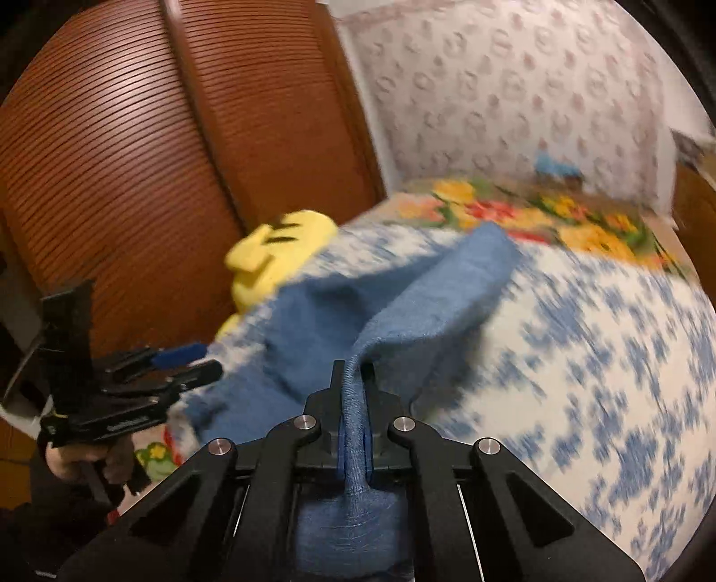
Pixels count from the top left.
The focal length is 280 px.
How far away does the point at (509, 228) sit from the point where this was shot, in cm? 88.3 cm from the camera.
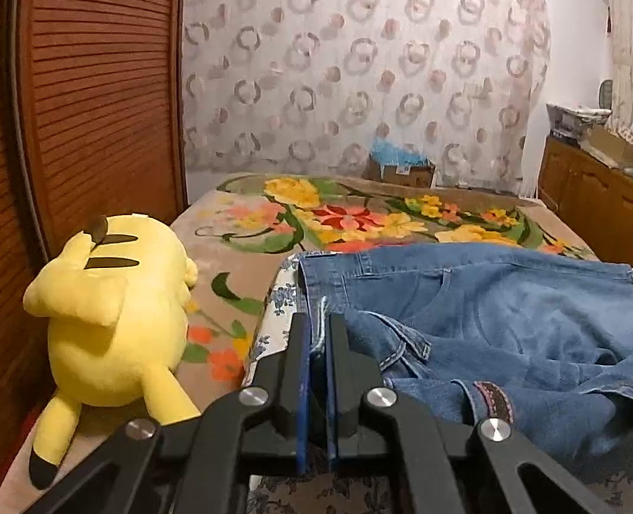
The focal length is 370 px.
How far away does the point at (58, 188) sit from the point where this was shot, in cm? 58.2 cm from the camera.
